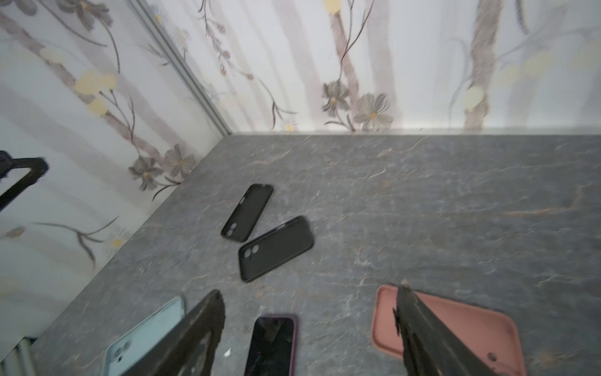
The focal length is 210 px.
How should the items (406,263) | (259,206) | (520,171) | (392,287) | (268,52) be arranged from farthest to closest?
(268,52) > (259,206) > (520,171) > (406,263) > (392,287)

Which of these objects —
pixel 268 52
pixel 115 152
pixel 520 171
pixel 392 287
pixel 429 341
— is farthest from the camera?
pixel 115 152

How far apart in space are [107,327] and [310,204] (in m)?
0.483

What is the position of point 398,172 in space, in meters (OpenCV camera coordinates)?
(0.184, -0.016, 0.438)

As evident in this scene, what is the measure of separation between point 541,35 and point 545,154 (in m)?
0.179

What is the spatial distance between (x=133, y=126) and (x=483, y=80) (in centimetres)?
88.8

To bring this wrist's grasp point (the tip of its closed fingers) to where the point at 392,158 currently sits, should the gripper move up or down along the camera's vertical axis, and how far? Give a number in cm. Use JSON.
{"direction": "up", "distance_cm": 9.5}

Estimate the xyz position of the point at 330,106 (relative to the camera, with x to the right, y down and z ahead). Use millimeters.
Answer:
(61, -193, 597)

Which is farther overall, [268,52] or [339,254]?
[268,52]

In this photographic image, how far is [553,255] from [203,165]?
2.756ft

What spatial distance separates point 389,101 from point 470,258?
35.7 cm

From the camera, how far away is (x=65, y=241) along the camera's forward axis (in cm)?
54.0

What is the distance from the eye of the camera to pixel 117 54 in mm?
585

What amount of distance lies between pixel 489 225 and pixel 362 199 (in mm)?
196

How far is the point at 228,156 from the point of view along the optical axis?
724 mm

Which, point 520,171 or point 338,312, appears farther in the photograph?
point 520,171

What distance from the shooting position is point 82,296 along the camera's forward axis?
526 mm

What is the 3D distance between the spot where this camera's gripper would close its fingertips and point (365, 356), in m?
0.247

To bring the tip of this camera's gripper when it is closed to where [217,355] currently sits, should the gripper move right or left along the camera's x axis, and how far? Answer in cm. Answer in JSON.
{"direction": "left", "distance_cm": 14.0}

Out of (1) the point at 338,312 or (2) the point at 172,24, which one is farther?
(2) the point at 172,24

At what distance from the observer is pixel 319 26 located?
470 millimetres

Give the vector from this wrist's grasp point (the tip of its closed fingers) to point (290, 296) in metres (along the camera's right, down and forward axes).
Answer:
(-0.029, 0.129, 0.255)

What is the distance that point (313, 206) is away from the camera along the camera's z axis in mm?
456

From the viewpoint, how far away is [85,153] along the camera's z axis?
0.555m

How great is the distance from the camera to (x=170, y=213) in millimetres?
626

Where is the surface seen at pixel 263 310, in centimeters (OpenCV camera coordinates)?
(-7.4, 20.1, 35.0)

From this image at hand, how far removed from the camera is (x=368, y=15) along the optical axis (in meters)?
0.419
